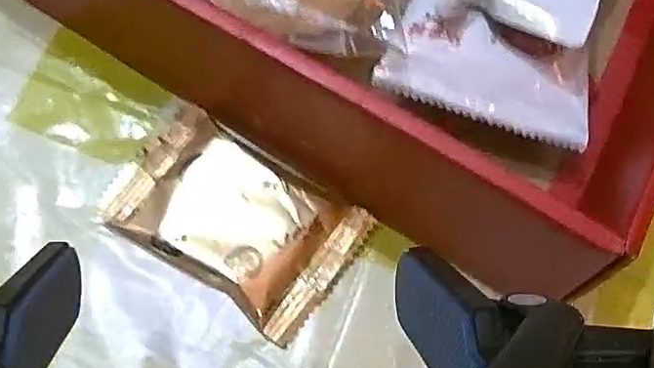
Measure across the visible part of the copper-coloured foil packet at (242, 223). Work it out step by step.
Real span ≈ 7.8 cm
Endpoints: (142, 152), (332, 286)
Apparent span = sqrt((332 - 142)^2 + (286 - 152)^2) = 232 px
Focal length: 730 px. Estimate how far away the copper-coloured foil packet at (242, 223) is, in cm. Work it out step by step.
Depth = focal length * real span / apparent span = 730 * 7.8 / 232 = 24.5 cm
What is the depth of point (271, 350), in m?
0.22
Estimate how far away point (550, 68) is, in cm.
22.1
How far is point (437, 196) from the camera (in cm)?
19.1
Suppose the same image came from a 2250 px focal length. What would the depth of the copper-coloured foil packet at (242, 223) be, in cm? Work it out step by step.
Depth = focal length * real span / apparent span = 2250 * 7.8 / 232 = 75.6 cm
